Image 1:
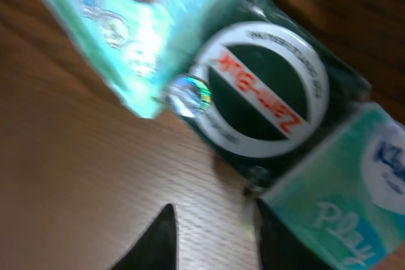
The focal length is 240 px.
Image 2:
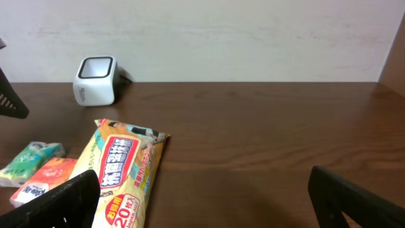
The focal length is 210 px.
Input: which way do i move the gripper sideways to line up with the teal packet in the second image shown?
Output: Left
